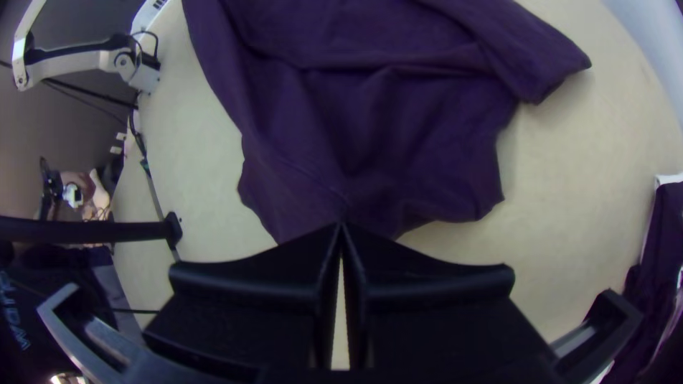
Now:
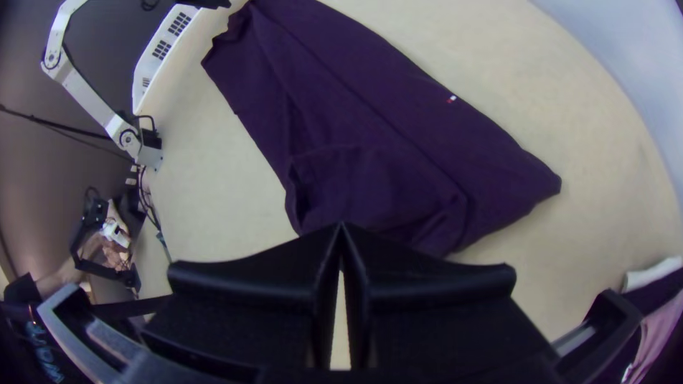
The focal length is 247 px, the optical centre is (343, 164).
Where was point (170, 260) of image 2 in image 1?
[152, 190]
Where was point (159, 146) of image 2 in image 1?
[158, 69]
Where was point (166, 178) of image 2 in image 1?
[161, 96]
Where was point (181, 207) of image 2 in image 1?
[175, 119]
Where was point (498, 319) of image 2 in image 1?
on the gripper
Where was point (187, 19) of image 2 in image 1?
out of view
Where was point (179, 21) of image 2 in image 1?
out of view
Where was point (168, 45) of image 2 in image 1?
out of view
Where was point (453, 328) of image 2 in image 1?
on the gripper
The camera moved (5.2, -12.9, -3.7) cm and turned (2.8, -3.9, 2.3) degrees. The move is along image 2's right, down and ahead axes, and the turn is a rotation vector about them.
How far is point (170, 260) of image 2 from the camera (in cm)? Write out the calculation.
Match in image 1: (152, 190)
Lens distortion: too large to triangulate
Depth ≈ 39.8 cm
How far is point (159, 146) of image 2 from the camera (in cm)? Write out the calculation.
Match in image 1: (158, 69)
Lens distortion: too large to triangulate
Depth ≈ 45.6 cm
